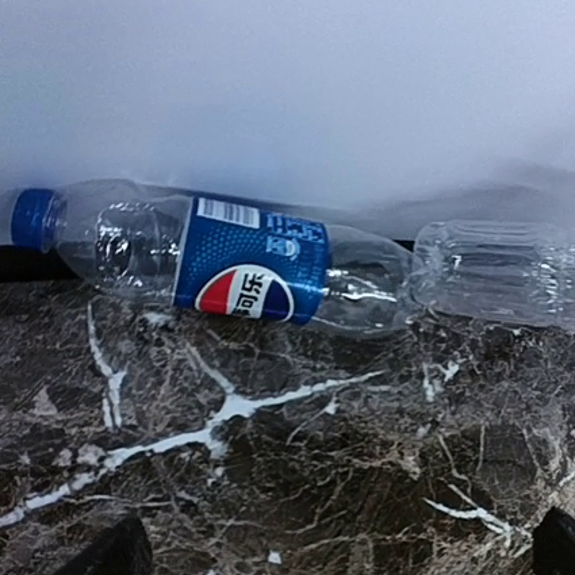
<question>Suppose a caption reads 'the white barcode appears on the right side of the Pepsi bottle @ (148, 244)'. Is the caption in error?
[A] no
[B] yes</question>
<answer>A</answer>
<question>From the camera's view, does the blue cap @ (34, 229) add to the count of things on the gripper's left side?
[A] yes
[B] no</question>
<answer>A</answer>
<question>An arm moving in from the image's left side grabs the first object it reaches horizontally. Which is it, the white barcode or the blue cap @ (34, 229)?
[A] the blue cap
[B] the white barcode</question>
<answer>A</answer>
